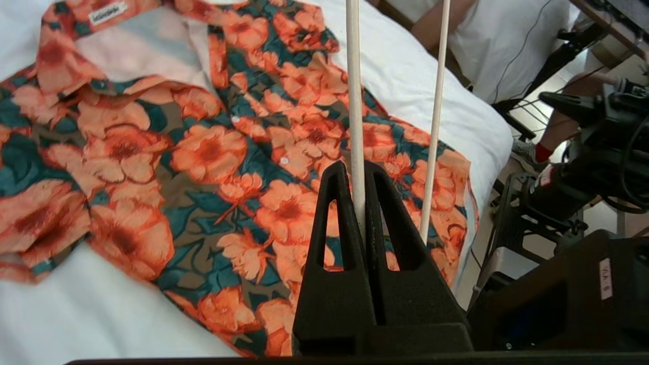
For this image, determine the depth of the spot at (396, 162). Approx. 578 millimetres
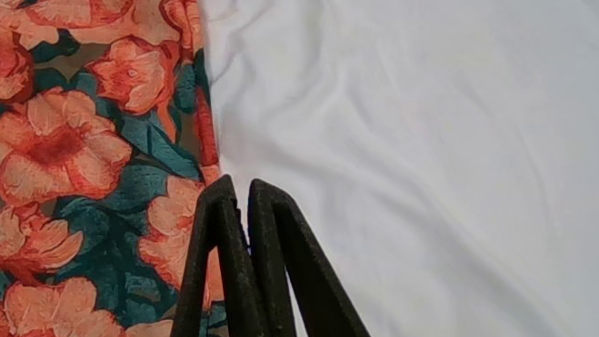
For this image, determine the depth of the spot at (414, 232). Approx. 340 millimetres
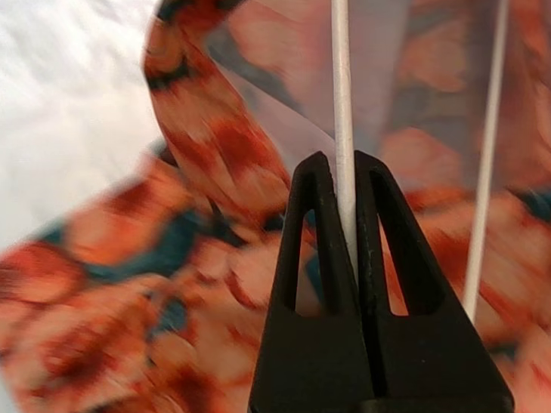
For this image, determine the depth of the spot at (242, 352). Approx. 303 millimetres
